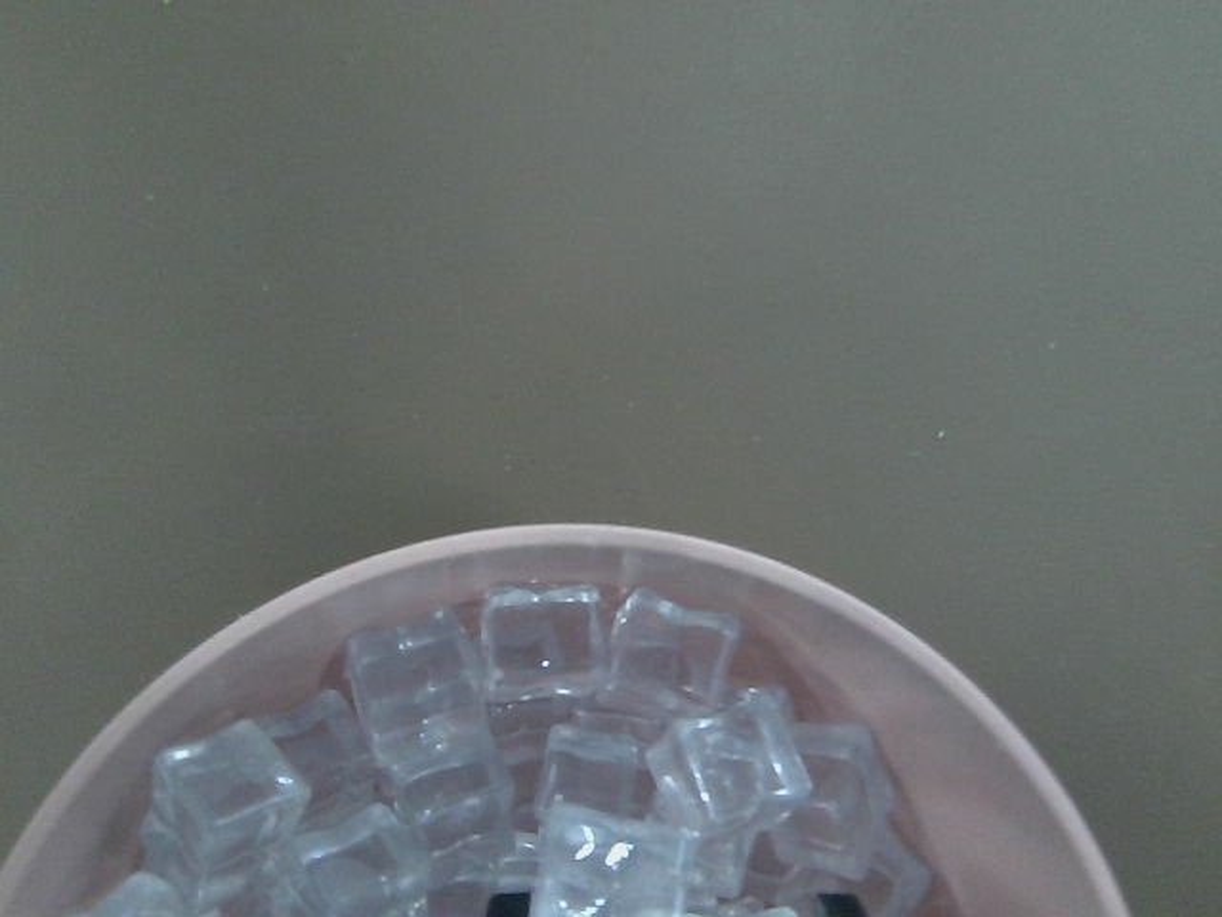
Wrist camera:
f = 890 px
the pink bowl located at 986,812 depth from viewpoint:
18 centimeters
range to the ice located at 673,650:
19 centimeters
